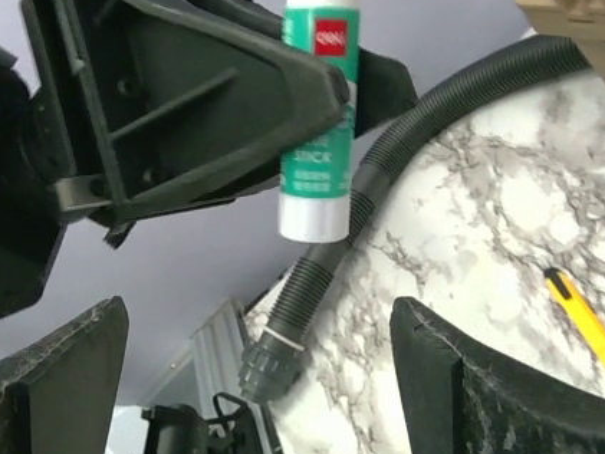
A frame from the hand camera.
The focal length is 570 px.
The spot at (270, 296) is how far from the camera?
Looks like 74.9 cm.

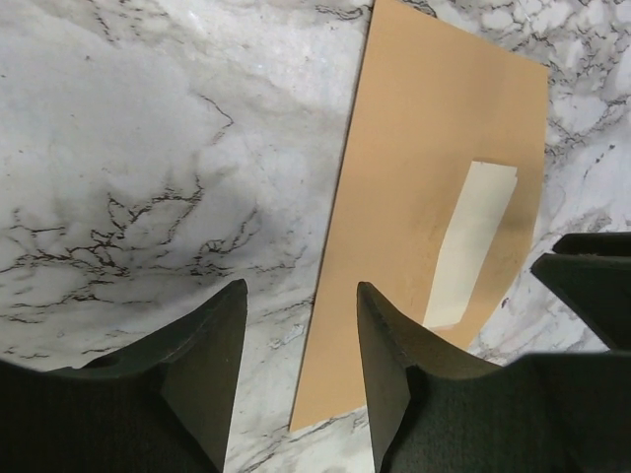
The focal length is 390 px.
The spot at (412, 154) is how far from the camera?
Looks like 19.0 cm.

